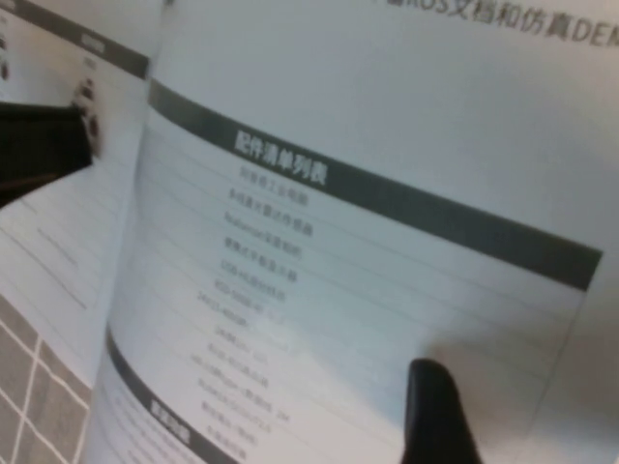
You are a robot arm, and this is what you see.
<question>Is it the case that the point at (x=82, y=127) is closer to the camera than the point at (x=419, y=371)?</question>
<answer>no</answer>
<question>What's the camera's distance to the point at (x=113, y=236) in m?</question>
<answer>0.222</answer>
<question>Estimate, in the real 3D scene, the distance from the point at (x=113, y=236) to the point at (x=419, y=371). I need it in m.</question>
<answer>0.149</answer>
